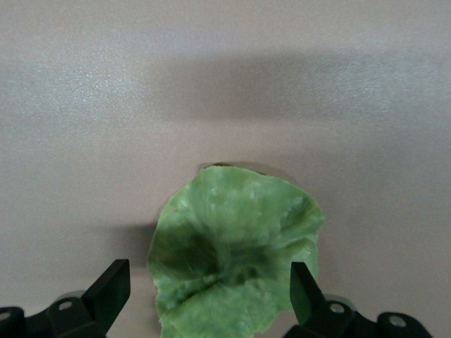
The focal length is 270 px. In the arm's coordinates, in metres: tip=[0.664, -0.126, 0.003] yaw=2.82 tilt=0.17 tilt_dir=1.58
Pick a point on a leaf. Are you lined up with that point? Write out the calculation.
Leaf: pixel (236, 253)
Where the gripper would land: (210, 275)
Offset right in the picture ≈ 0.015 m
Offset up in the picture ≈ 0.015 m
Picture right, in the arm's axes = (cos(yaw), sin(yaw)) = (cos(2.82), sin(2.82)) = (-0.949, 0.316)
Picture up, in the arm's axes = (-sin(yaw), cos(yaw)) = (-0.316, -0.949)
Move = offset right × picture right + offset up × picture up = 0.015 × (-0.949, 0.316) + 0.015 × (-0.316, -0.949) = (-0.019, -0.009) m
Goal = tip + move = (0.664, -0.126) + (-0.019, -0.009) = (0.645, -0.135) m
Length of the move = √((-0.019)² + (-0.009)²) = 0.021 m
Lined up (within 0.02 m)? 0.021 ≥ 0.02, so no
